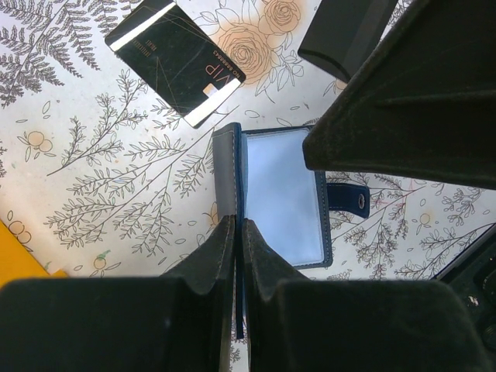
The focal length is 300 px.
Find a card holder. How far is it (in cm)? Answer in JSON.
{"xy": [266, 185], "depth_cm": 21.2}
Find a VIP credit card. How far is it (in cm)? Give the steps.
Position in the image: (160, 43)
Edge pixels: (149, 84), (202, 32)
Size in pixels = √((202 − 149)² + (84 − 32)²) = 74 px
Real size ≈ 5.2 cm
Distance from the camera = focal length × real size ÷ size in pixels = 300 × 5.2 ÷ 74 = 21.1 cm
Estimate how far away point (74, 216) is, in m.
0.21
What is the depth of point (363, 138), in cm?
10.3
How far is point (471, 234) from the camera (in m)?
0.25
